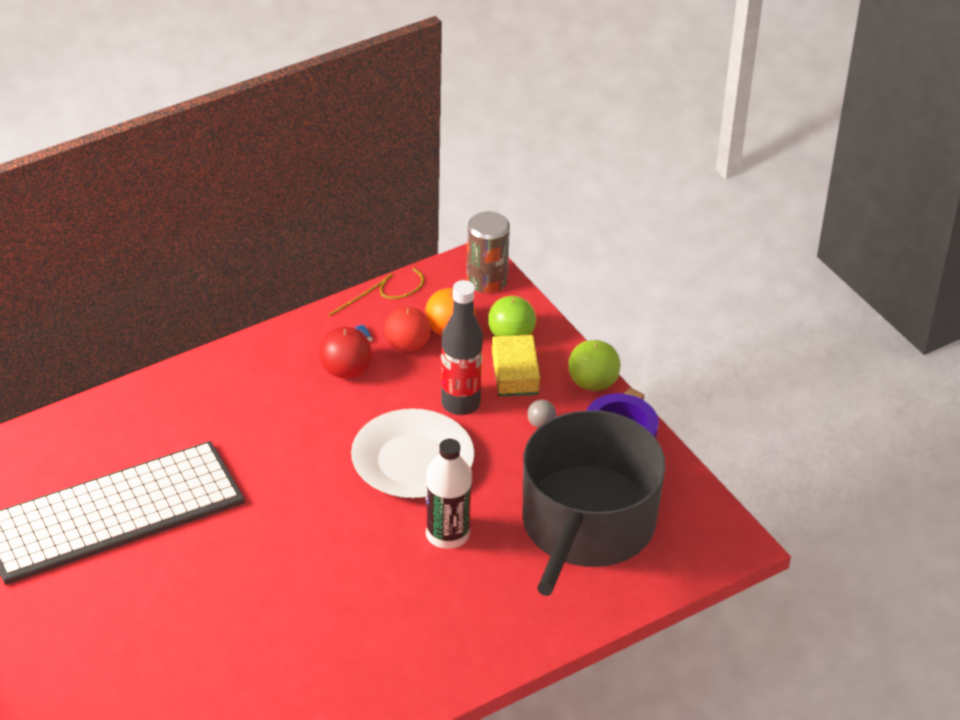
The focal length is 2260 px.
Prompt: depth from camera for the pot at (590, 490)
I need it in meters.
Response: 3.28

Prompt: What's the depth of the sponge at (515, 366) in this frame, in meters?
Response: 3.41

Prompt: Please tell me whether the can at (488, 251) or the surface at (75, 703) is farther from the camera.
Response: can at (488, 251)

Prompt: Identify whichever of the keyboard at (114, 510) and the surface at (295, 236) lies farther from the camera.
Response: surface at (295, 236)

